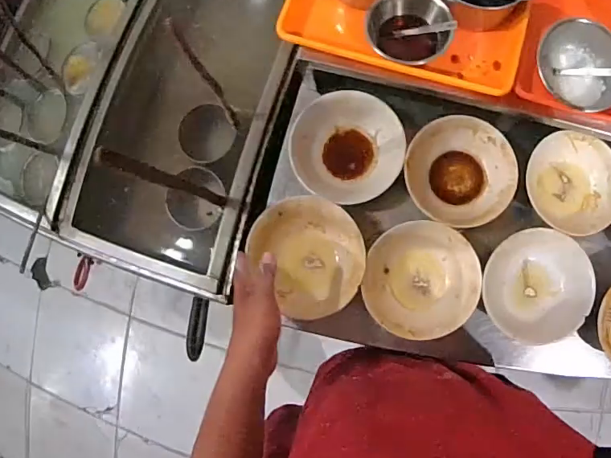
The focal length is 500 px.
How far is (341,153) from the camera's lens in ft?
2.31

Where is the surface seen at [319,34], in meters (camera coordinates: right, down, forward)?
(0.011, -0.269, 0.663)

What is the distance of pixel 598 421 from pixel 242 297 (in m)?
1.45

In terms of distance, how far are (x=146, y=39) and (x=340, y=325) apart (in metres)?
0.58

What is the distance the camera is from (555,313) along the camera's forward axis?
0.65 metres

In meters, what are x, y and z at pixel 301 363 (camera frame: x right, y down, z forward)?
(-0.030, 0.423, 1.545)

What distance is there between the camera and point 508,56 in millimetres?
581

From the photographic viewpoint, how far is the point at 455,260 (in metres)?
0.67

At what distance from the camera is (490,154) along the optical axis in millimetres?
663

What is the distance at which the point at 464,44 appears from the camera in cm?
61.7

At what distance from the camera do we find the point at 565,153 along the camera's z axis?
66.0 centimetres

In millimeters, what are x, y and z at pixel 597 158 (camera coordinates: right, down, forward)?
(432, -100, 642)

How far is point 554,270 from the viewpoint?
0.63 metres

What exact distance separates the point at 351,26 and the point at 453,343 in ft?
1.57

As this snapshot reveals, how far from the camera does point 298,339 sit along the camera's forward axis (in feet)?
4.88
